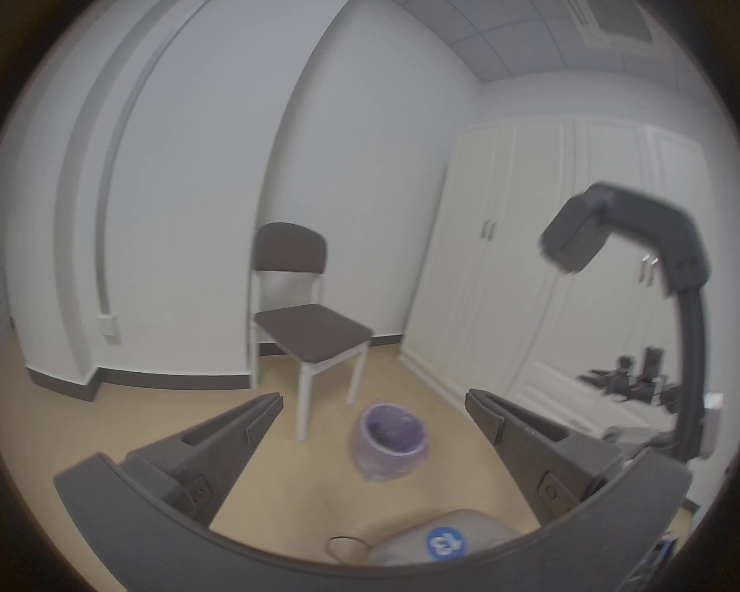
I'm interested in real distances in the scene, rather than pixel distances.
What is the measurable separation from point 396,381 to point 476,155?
151.7 cm

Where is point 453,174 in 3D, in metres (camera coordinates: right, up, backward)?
(0.555, 0.802, -1.122)

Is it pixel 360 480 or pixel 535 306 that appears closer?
pixel 360 480

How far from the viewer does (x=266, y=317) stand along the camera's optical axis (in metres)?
0.71

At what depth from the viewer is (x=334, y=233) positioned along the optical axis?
3.726 feet

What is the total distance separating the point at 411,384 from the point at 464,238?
967mm

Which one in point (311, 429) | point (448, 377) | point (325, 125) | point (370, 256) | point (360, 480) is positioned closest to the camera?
point (360, 480)

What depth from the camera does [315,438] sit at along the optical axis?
70.6cm

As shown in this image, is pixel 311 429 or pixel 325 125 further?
pixel 325 125

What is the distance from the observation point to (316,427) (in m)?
0.76

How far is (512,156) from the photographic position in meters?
0.79

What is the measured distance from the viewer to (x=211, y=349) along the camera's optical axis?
70.3 cm

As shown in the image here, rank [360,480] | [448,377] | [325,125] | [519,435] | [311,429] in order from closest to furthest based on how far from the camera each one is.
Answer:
[519,435] < [360,480] < [311,429] < [325,125] < [448,377]

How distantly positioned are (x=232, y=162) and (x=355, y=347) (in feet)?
2.77

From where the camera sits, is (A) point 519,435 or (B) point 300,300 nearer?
(A) point 519,435

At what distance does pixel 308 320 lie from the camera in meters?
0.79

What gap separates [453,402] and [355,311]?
87.8cm

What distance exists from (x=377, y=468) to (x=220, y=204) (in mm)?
1044

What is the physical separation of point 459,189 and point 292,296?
47.94 inches

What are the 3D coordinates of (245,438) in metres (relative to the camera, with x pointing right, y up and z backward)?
(-0.048, -0.055, -0.060)

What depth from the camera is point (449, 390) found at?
3.652ft

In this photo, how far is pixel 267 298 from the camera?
104.7 centimetres

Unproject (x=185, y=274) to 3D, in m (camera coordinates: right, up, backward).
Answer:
(-0.684, 0.085, -0.580)
